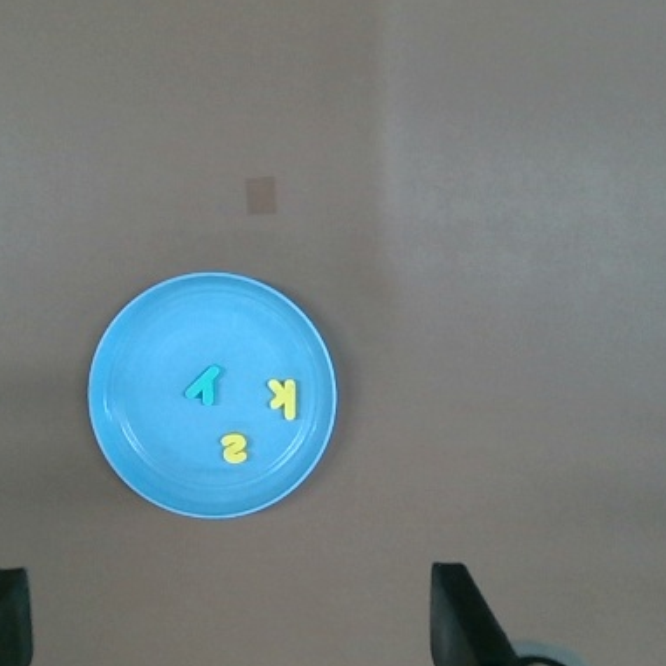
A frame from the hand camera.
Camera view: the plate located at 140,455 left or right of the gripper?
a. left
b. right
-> a
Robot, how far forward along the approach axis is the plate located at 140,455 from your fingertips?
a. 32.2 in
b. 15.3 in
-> b
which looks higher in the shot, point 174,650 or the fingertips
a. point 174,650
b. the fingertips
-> b
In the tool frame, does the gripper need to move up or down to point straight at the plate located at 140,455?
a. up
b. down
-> b
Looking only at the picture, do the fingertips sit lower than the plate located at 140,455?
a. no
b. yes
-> b
